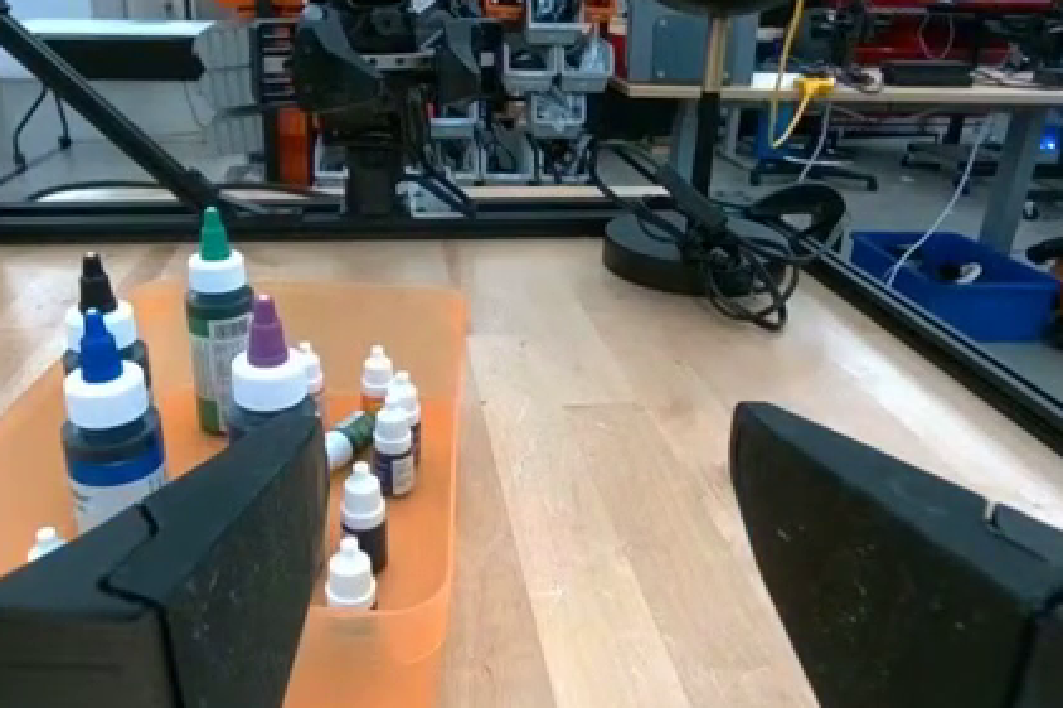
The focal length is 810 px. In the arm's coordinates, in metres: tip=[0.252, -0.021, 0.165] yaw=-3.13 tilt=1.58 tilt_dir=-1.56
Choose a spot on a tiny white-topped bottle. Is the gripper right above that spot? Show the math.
Tiny white-topped bottle: pixel (353, 588)
Going straight down, the gripper lands: below the picture
Offset right in the picture ≈ -0.045 m
Offset up in the picture ≈ 0.130 m
Picture right, in the arm's axes = (cos(yaw), sin(yaw)) = (cos(-3.13), sin(-3.13)) = (-1.000, -0.012)
Picture up, in the arm's axes = (-sin(yaw), cos(yaw)) = (0.012, -1.000)
Move = offset right × picture right + offset up × picture up = -0.045 × (-1.000, -0.012) + 0.130 × (0.012, -1.000) = (0.047, -0.129) m
Target = tip + move = (0.252, -0.021) + (0.047, -0.129) = (0.299, -0.150) m
Distance to move = √(0.047² + (-0.129)²) = 0.137 m
Lined up (within 0.02 m)? 0.137 ≥ 0.02, so no
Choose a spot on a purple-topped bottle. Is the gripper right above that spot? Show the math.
Purple-topped bottle: pixel (268, 366)
Going straight down, the gripper lands: below the picture
Offset right in the picture ≈ -0.081 m
Offset up in the picture ≈ 0.180 m
Picture right, in the arm's axes = (cos(yaw), sin(yaw)) = (cos(-3.13), sin(-3.13)) = (-1.000, -0.012)
Picture up, in the arm's axes = (-sin(yaw), cos(yaw)) = (0.012, -1.000)
Move = offset right × picture right + offset up × picture up = -0.081 × (-1.000, -0.012) + 0.180 × (0.012, -1.000) = (0.083, -0.179) m
Target = tip + move = (0.252, -0.021) + (0.083, -0.179) = (0.335, -0.200) m
Distance to move = √(0.083² + (-0.179)²) = 0.197 m
Lined up (within 0.02 m)? 0.197 ≥ 0.02, so no
